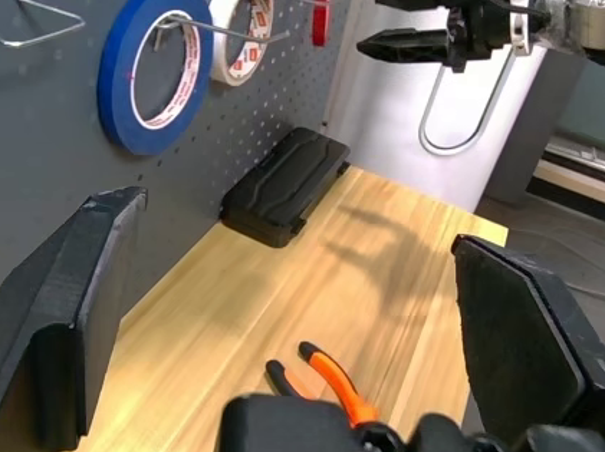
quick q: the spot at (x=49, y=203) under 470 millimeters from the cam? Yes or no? yes
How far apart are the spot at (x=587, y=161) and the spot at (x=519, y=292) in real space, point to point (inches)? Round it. 81 inches
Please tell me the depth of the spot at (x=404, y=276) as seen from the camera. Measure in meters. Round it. 0.60 meters
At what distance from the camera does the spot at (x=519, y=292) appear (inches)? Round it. 4 inches
